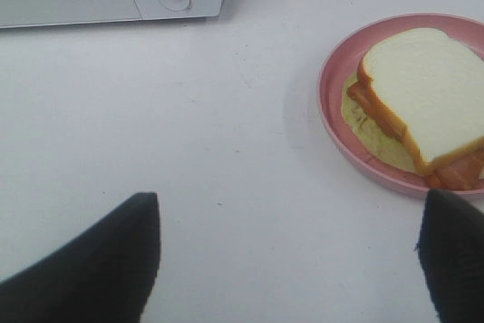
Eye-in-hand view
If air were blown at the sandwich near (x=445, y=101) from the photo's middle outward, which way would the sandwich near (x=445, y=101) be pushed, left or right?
Right
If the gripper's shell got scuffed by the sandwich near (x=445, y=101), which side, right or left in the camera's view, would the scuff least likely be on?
Left
